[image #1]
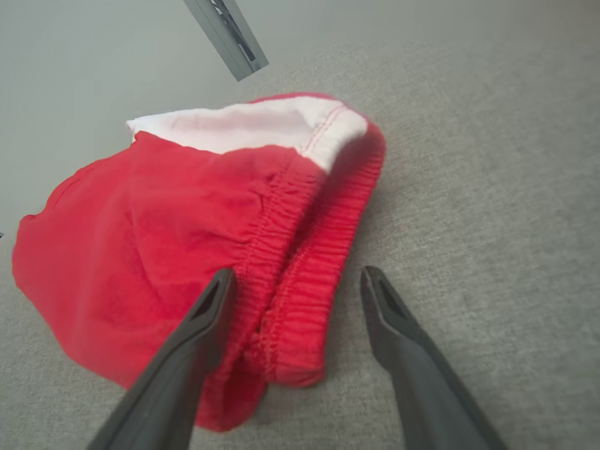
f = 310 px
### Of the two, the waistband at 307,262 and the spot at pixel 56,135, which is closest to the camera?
waistband at 307,262

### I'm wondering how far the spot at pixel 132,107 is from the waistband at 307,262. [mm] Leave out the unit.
698

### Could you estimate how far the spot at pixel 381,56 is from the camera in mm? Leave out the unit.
197

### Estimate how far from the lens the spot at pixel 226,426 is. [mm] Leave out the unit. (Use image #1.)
91

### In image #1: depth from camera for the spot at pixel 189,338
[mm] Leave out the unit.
74

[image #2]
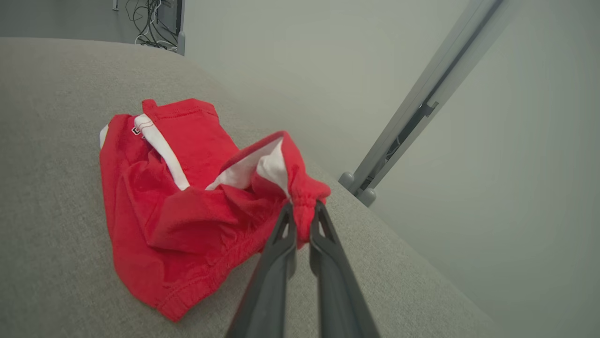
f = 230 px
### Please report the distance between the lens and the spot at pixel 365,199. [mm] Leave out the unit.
657

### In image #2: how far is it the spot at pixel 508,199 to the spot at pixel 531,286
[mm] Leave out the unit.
192

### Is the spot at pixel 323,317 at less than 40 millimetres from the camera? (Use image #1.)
No

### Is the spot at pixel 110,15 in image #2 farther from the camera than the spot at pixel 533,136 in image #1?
Yes

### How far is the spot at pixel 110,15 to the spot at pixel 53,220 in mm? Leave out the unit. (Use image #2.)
1943

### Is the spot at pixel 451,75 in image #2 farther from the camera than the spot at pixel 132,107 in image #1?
No

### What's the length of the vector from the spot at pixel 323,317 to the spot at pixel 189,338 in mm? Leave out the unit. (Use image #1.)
40

